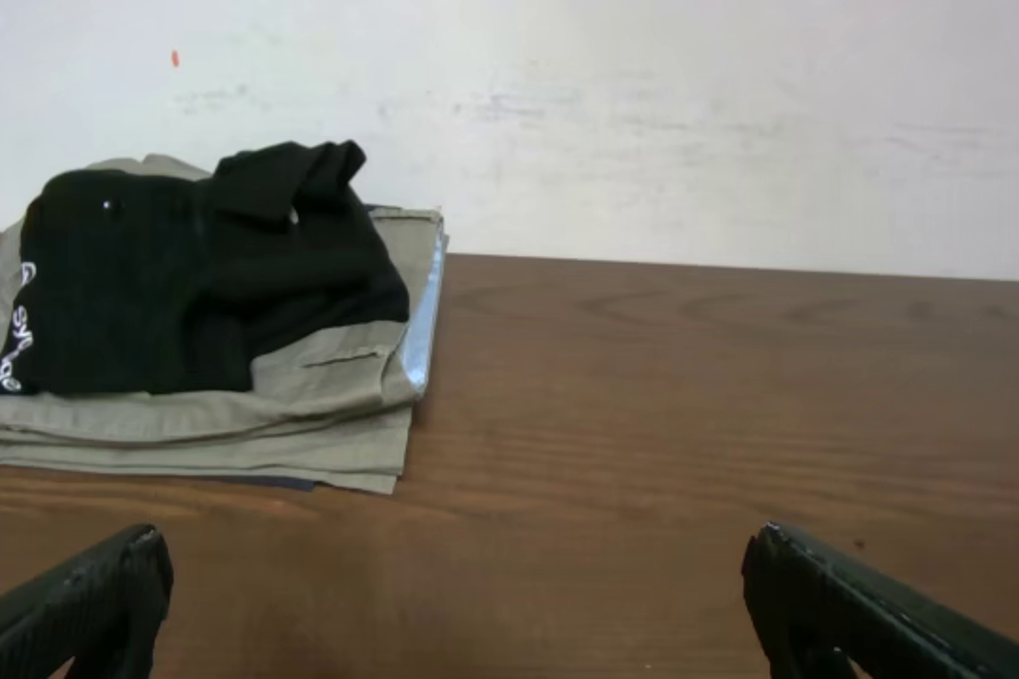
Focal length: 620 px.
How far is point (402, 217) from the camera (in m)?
0.457
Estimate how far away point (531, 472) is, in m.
0.353
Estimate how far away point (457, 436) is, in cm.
37.6
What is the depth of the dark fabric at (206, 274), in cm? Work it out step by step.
Physical size ≈ 20.5 cm
Edges: (16, 299), (385, 251)
Size in the image = √((385 − 16)² + (299 − 251)²) = 372 px
Depth = focal length × physical size / size in the image = 620 × 20.5 / 372 = 34.2 cm
